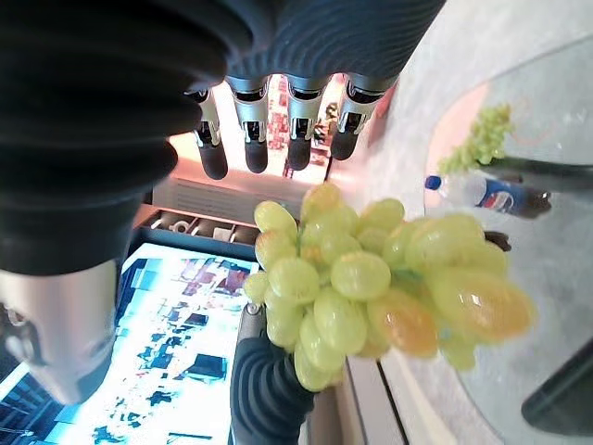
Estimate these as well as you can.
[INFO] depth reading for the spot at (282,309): 13.3 centimetres
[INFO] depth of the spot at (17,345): 4.8 centimetres
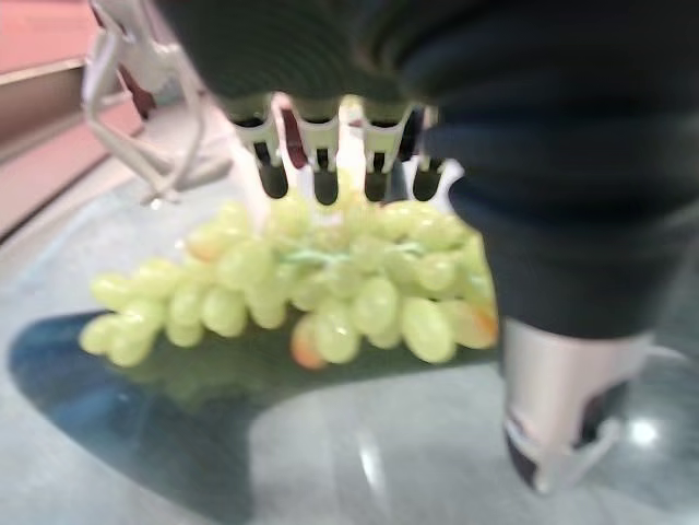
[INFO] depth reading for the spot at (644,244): 4.6 centimetres
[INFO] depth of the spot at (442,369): 16.4 centimetres
